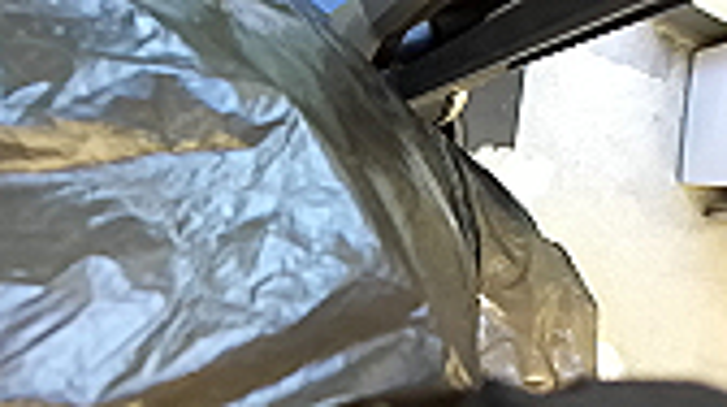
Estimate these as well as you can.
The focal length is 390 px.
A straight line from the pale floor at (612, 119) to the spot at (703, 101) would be 41.4 centimeters long.
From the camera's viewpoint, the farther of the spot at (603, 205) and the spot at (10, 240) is the spot at (603, 205).
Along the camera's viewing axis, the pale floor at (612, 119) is 115.6 centimeters out.
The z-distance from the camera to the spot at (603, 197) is 116.5 centimeters.
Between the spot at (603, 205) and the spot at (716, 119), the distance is 51.9 centimeters.
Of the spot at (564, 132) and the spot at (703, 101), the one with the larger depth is the spot at (703, 101).
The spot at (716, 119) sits 126.8 centimeters from the camera.
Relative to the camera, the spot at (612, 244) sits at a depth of 120.0 centimeters.
